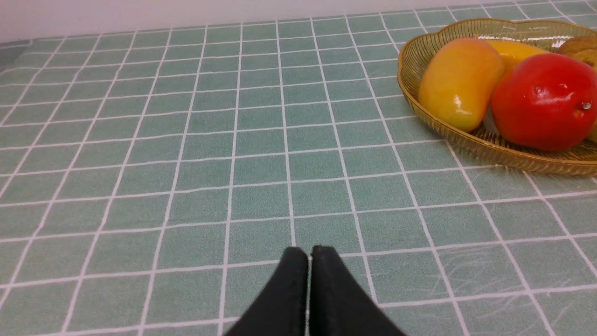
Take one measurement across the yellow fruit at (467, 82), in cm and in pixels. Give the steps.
True size: about 5.8 cm
Endpoints: (428, 66), (491, 93)
Apparent size = sqrt((491 - 428)^2 + (93 - 66)^2) = 69 px
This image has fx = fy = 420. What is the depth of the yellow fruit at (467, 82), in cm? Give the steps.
Distance = focal length * true size / apparent size = 420 * 5.8 / 69 = 35.3 cm
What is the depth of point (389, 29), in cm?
52.2
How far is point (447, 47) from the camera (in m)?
0.372
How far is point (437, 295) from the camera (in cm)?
25.6
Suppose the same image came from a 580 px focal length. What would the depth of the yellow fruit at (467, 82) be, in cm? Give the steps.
Distance = focal length * true size / apparent size = 580 * 5.8 / 69 = 48.8 cm
